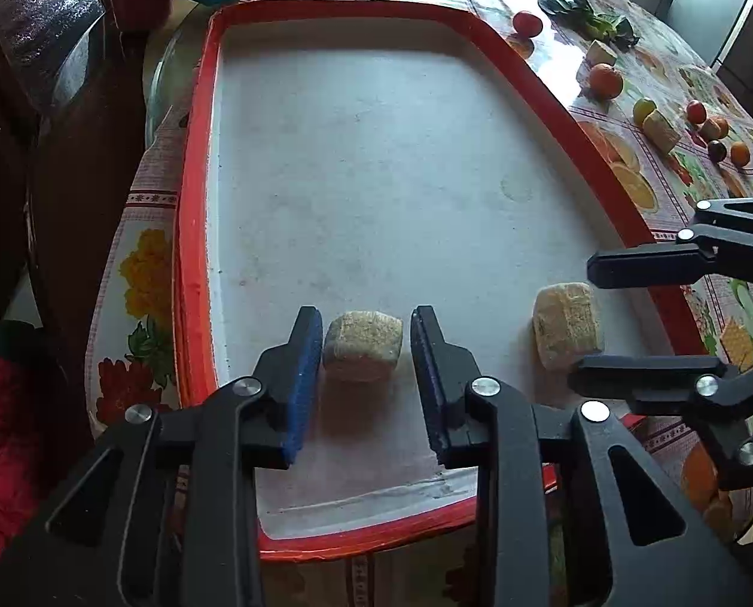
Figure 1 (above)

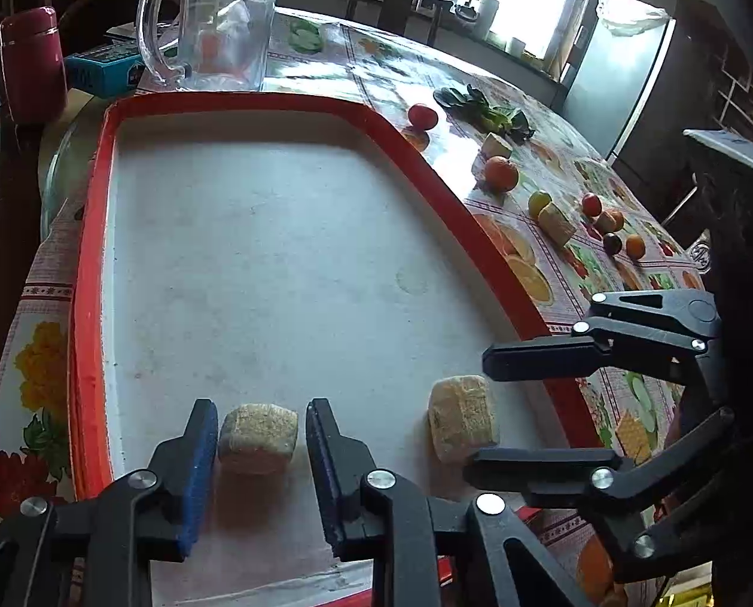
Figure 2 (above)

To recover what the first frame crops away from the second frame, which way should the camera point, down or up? Up
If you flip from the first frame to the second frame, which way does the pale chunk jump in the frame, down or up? Down
